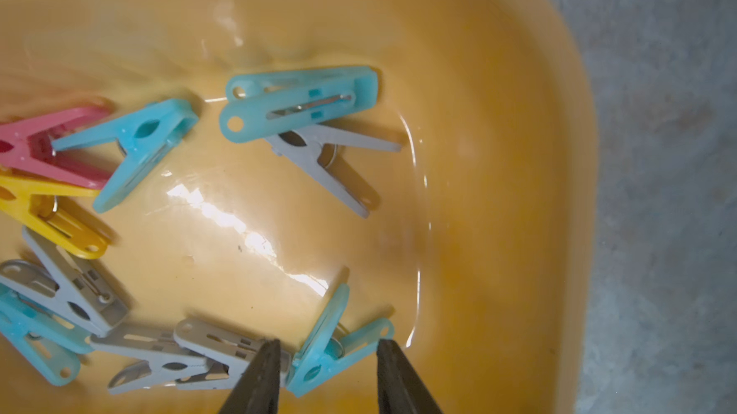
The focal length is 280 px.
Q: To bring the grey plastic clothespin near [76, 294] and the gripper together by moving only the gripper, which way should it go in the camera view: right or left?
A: left
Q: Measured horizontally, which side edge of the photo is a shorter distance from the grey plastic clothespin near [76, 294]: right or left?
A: left
